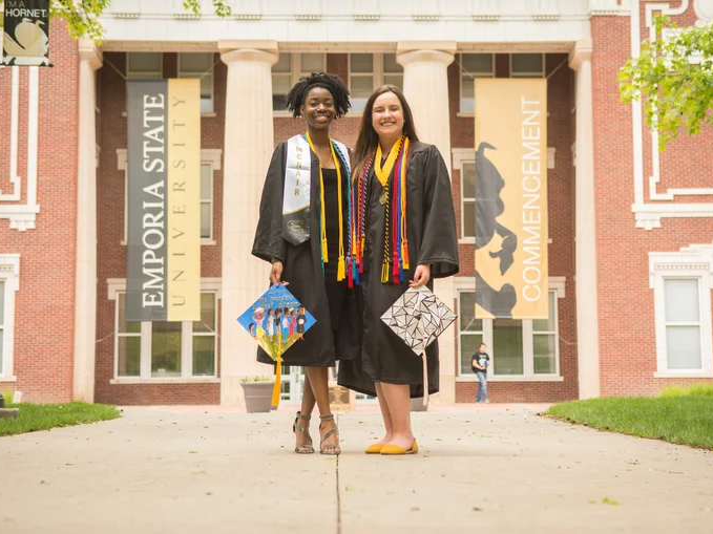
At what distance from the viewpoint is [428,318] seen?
6.57m

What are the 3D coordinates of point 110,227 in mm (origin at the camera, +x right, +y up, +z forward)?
(-6996, 1136, 29622)

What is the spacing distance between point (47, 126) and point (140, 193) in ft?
9.18

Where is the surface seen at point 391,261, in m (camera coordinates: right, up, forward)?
(0.23, 0.03, 6.81)

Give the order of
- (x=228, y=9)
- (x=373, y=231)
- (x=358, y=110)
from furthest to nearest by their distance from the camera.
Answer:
(x=358, y=110), (x=228, y=9), (x=373, y=231)

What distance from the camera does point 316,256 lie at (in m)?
6.82

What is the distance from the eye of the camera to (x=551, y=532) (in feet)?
12.2

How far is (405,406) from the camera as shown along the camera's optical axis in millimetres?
6746

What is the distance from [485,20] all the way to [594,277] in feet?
23.3

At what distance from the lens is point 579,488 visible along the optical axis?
16.1 feet

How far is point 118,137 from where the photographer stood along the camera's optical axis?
2987 cm

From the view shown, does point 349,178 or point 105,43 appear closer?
point 349,178

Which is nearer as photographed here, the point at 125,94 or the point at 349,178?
the point at 349,178

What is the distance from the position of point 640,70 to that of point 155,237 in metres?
14.1

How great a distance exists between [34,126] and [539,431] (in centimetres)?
1917

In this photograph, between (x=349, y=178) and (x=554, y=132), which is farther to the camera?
(x=554, y=132)

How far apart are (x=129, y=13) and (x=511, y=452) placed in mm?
21673

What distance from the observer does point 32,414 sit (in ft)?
40.7

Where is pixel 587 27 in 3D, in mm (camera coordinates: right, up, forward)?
(5899, 6114, 26412)

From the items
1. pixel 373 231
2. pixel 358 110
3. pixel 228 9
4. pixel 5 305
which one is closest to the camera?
pixel 373 231

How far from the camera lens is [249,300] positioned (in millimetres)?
25770

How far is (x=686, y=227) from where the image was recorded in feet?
85.1

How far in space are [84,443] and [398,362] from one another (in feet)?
9.64
